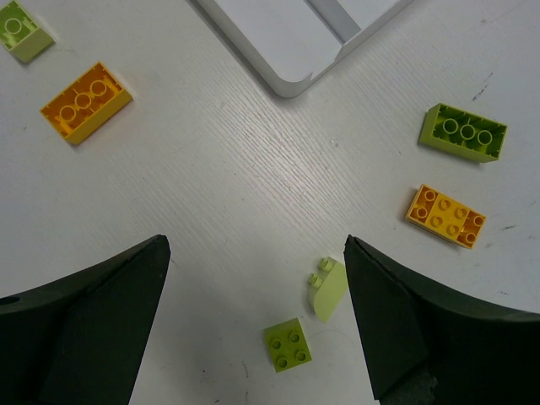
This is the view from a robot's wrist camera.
After rotating the photo 90 degrees counterclockwise, is the pale green slope brick at pixel x=327, y=287 lower or higher than the orange brick at pixel x=445, y=216? Answer: lower
If someone looked at this image through the back of the sheet, on which side of the orange brick at pixel x=445, y=216 would they see the pale green slope brick at pixel x=327, y=287, left or right? Answer: right
